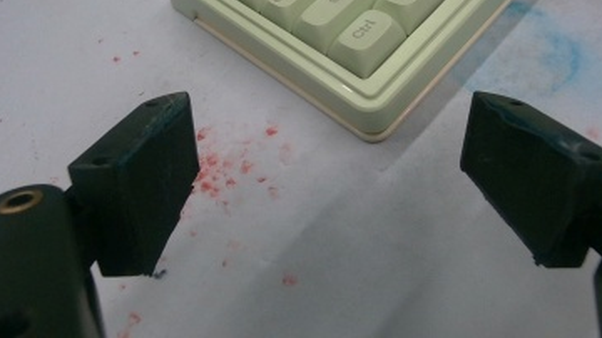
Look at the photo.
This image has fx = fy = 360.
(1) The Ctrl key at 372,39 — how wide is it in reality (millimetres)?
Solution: The Ctrl key at 372,39: about 22 millimetres.
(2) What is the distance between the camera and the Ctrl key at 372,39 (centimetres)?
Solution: The Ctrl key at 372,39 sits about 12.0 centimetres away.
